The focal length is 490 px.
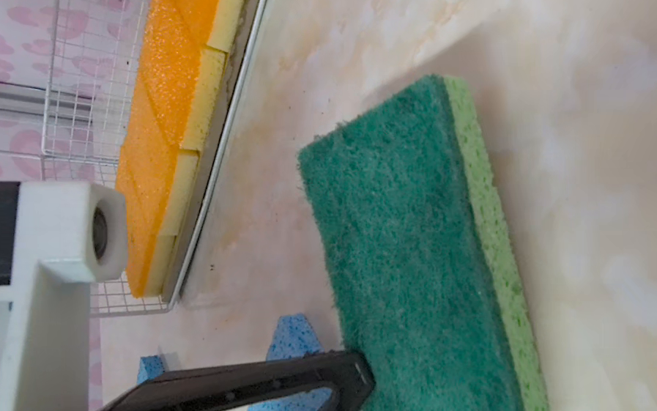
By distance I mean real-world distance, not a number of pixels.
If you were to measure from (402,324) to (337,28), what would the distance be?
0.152 metres

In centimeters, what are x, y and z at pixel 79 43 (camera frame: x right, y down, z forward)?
(-30.9, -19.5, 73.2)

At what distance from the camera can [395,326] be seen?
170 mm

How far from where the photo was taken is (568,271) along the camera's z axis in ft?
0.454

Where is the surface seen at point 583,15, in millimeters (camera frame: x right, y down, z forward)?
(77, -54, 138)

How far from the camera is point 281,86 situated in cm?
30.5

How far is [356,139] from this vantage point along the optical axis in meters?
0.181

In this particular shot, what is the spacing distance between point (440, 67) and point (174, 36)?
0.747 ft

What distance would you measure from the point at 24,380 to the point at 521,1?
0.190 metres

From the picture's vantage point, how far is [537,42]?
152 mm

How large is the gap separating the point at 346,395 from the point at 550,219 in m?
0.095

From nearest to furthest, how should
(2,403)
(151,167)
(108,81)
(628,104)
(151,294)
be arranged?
(628,104) → (2,403) → (151,167) → (151,294) → (108,81)

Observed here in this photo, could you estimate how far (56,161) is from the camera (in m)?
0.857

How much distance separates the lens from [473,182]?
0.148m

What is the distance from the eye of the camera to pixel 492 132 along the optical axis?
6.58 inches

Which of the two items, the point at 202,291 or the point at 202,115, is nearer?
the point at 202,115

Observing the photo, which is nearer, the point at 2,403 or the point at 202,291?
the point at 2,403

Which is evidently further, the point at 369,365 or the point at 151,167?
the point at 151,167

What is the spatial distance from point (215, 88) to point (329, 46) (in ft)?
0.373

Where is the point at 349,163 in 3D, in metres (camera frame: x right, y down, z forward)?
(0.010, -0.014, 0.184)

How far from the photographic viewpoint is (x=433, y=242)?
0.509 ft

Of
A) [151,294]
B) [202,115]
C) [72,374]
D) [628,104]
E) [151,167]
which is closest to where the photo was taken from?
[628,104]

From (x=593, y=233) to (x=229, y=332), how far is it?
0.281 m
